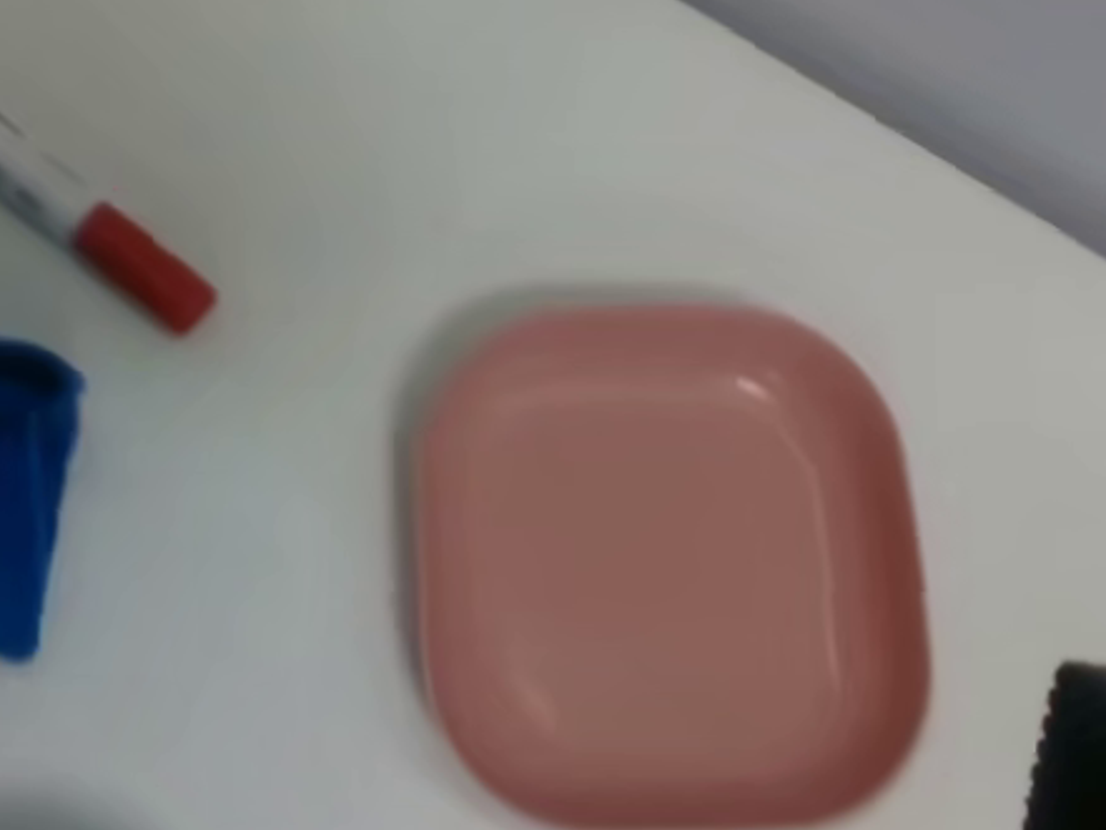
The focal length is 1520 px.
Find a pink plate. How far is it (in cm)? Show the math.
Location: (670, 555)
Edges: (660, 304), (677, 828)
Size in the image = √((677 − 660)² + (828 − 304)²) = 524 px
True size ≈ 13.4 cm
Distance = focal length × true size ÷ size in the image = 1520 × 13.4 ÷ 524 = 38.9 cm
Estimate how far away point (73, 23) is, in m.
0.419
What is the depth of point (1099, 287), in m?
0.443
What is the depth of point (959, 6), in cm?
42.4
